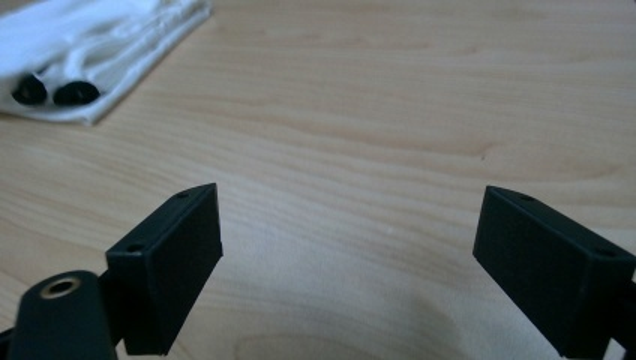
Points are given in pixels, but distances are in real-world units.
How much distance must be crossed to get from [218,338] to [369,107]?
14.3 centimetres

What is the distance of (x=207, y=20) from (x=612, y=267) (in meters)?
0.340

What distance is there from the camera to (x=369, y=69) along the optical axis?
22.1 cm

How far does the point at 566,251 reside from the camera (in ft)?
0.219

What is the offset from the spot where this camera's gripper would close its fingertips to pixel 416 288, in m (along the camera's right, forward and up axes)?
(0.027, 0.006, -0.033)

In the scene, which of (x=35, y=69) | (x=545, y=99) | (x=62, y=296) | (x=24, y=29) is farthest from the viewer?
(x=24, y=29)

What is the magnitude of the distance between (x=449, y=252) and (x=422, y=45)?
168mm

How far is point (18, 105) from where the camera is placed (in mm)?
214

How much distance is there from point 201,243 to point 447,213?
0.331 feet

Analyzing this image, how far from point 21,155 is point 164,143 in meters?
0.090

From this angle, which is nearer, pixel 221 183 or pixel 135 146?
pixel 221 183

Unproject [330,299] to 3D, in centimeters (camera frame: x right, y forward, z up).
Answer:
(0.5, 11.9, -4.4)

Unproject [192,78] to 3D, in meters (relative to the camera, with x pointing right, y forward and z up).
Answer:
(-0.091, 0.236, 0.073)

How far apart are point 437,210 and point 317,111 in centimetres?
9.3

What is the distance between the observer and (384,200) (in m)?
0.147

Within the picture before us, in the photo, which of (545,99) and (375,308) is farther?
(545,99)

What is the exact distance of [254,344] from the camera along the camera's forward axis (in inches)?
4.37

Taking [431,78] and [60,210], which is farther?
[431,78]

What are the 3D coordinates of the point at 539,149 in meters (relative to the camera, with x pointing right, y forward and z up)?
(0.108, 0.158, 0.015)

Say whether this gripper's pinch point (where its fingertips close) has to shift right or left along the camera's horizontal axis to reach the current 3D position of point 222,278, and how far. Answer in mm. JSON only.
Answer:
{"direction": "left", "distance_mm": 46}

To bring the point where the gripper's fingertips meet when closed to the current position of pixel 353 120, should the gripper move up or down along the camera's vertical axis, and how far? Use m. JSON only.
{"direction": "up", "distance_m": 0.040}

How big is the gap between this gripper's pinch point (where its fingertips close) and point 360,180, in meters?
0.045

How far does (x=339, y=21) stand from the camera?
10.89 inches

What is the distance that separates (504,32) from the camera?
0.238 metres

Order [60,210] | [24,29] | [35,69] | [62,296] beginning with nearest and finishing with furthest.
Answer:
1. [62,296]
2. [60,210]
3. [35,69]
4. [24,29]

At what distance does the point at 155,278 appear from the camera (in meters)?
0.064

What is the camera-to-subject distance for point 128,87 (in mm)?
230
